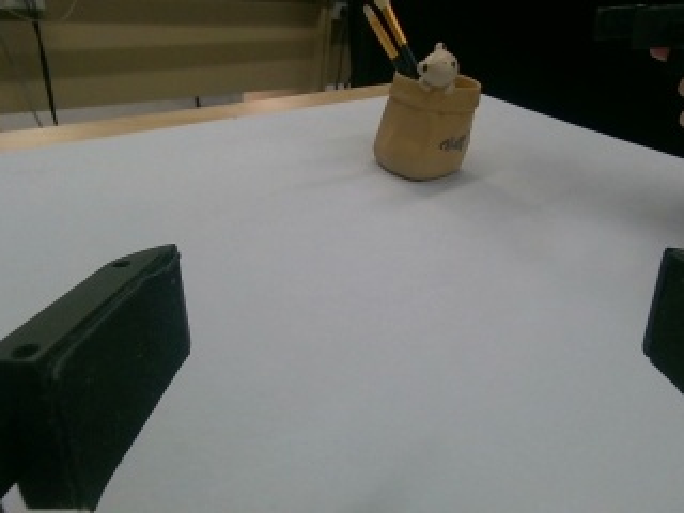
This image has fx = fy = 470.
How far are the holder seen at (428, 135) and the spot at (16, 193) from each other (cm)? Straight-line distance, the holder seen at (428, 135) to the spot at (16, 193): 28.9cm.
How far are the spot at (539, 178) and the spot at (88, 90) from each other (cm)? Straight-line distance, the spot at (539, 178) to the spot at (88, 90): 146.2cm.
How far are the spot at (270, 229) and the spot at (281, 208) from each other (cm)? Straight-line distance, the spot at (270, 229) to the spot at (281, 208): 3.0cm.
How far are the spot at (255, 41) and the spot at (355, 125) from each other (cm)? Straight-line distance, the spot at (255, 41) to the spot at (355, 125): 144.6cm.
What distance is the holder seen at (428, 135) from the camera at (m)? The z-distance from the camera to the holder seen at (428, 135) is 0.369m.
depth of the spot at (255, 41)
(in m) The spot at (255, 41) has a depth from the camera of 1.745m.
